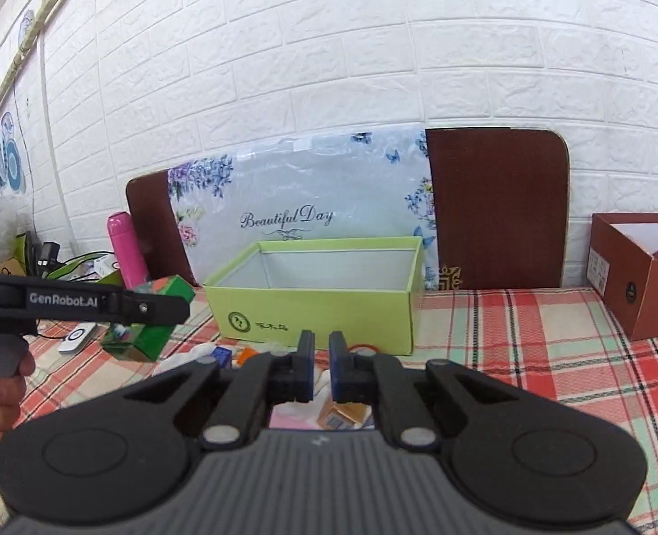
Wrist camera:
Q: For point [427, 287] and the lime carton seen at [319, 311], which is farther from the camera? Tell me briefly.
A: As for point [427, 287] and the lime carton seen at [319, 311], the farther away is point [427, 287].
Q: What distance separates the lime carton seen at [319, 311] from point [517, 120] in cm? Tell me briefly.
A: From the lime carton seen at [319, 311] to point [517, 120] it is 38.5 cm.
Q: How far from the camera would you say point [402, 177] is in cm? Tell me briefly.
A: From where the picture was taken, point [402, 177] is about 46.1 cm away.
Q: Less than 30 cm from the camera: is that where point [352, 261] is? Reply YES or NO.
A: NO
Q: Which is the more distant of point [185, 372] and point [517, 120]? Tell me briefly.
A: Of point [185, 372] and point [517, 120], the camera is farther from point [517, 120].
